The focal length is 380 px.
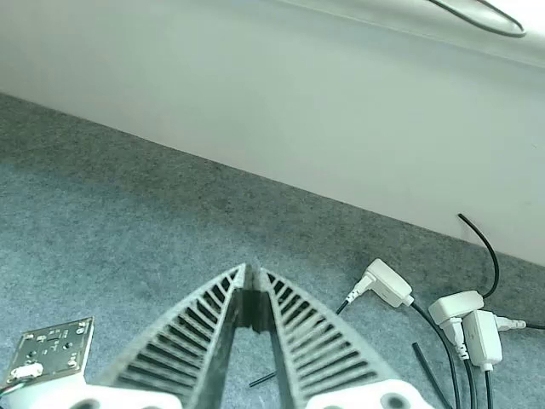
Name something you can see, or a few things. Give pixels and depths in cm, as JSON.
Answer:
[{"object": "wall", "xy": [256, 102], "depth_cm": 42.5}]

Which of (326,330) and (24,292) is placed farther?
(24,292)

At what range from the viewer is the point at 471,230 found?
45.4 centimetres

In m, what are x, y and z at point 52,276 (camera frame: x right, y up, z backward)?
(-0.242, -0.075, -0.407)

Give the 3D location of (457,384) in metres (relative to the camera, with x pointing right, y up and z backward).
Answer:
(0.167, -0.171, -0.366)

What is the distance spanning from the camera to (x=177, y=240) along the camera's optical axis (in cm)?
44.5

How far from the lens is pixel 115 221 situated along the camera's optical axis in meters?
0.456

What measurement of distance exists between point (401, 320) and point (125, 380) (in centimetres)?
36.7

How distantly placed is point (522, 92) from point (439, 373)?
26.5 centimetres

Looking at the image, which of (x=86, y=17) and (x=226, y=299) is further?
(x=86, y=17)

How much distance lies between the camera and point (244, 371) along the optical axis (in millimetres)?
361

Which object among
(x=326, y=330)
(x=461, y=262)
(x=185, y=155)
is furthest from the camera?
(x=185, y=155)

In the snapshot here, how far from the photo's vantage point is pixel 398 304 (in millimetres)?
400

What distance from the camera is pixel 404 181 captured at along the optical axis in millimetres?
435

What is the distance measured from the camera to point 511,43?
27.2 cm

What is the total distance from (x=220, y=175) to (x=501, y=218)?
0.340 metres

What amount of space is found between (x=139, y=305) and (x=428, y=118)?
0.341m

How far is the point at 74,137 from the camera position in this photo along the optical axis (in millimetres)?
537
